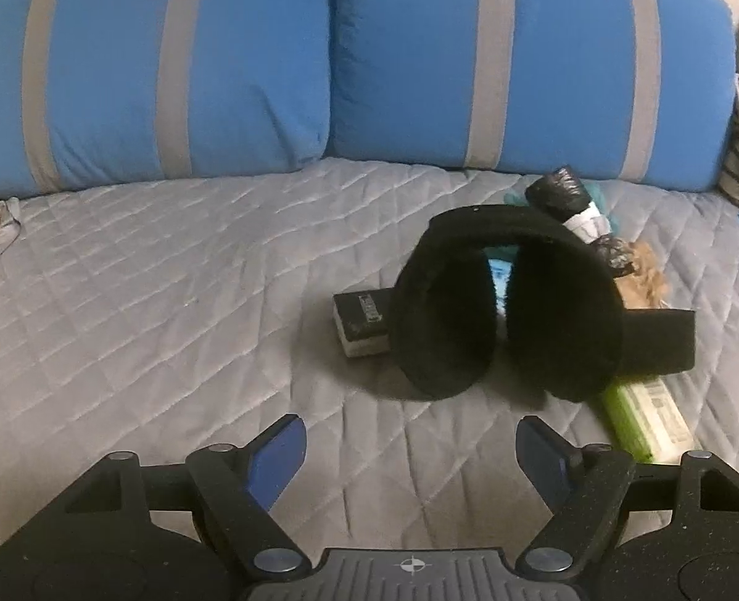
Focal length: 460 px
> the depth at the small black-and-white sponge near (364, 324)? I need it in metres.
0.314
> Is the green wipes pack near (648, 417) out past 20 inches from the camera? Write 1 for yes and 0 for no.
0
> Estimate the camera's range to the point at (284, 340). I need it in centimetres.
33.0
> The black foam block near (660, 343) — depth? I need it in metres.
0.260
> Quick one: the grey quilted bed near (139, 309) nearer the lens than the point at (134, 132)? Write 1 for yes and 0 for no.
1
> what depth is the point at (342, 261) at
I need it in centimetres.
40.3
